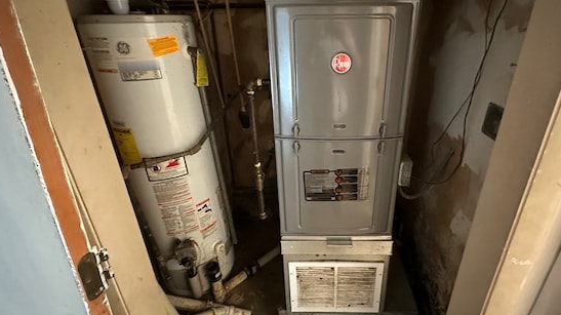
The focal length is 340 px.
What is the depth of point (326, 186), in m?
1.217
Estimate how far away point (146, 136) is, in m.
1.255
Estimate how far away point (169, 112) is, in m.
1.268
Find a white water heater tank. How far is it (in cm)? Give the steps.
Position in the image: (164, 132)
Opposite edges: (125, 15), (205, 288)
Size in the image = √((205 − 125)² + (288 − 15)²) = 284 px
Real size ≈ 108.9 cm
Depth = focal length × real size / size in the image = 340 × 108.9 / 284 = 130.4 cm
